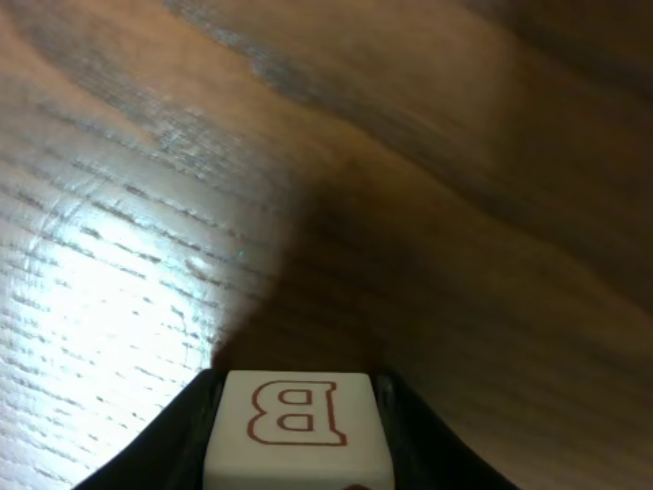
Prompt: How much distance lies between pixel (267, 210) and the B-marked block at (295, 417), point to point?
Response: about 4 cm

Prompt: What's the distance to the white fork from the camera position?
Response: not in the image

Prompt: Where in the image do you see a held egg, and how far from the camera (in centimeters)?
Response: held egg not found

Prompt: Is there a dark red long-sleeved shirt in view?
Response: no

